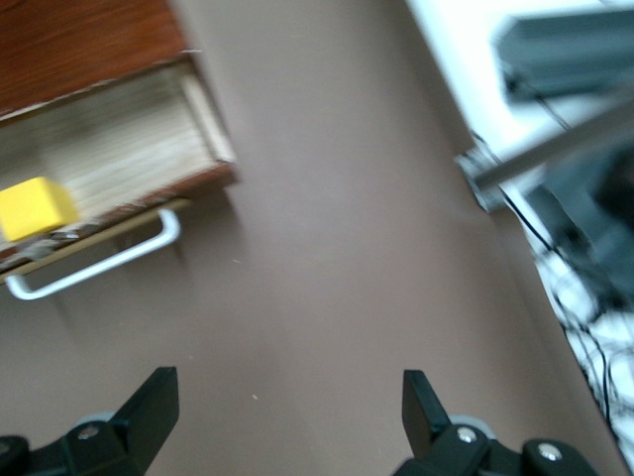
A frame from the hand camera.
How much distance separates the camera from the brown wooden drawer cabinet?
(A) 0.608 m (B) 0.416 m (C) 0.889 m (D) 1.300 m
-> (B)
